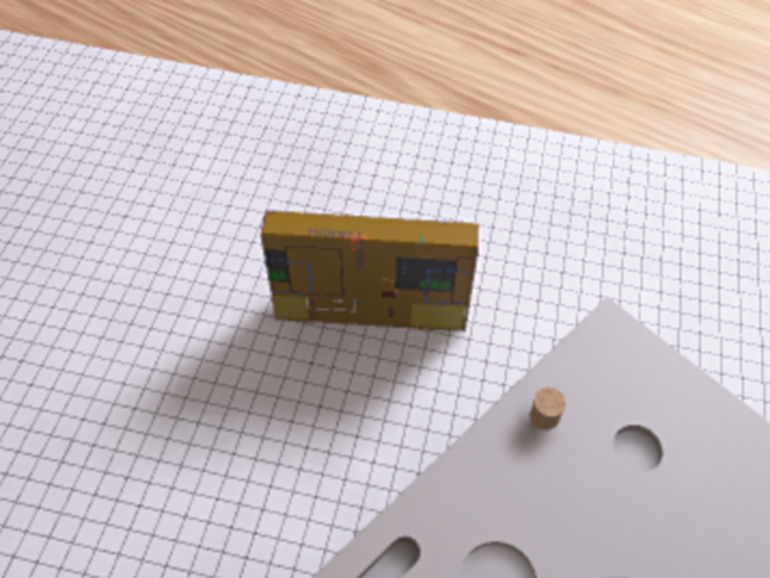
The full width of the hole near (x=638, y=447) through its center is 1.9 centimeters.
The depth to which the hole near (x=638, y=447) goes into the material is 0.5 centimeters.
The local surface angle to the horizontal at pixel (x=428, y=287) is 90 deg.
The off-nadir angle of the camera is 33 deg.
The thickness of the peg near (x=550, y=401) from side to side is 1.2 centimeters.
